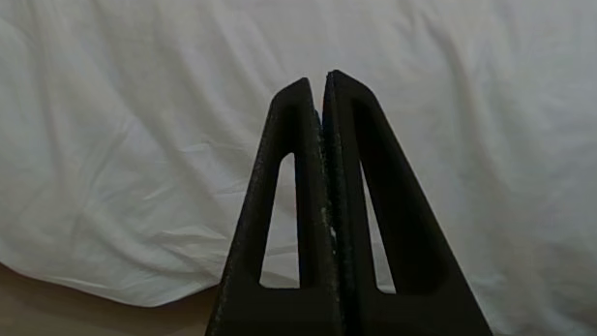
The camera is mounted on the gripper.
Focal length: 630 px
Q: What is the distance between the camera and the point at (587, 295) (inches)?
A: 23.4
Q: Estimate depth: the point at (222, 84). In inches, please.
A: 22.6
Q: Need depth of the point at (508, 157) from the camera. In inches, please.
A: 21.4
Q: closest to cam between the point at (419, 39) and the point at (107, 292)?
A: point at (419, 39)
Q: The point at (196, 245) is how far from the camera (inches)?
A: 25.8
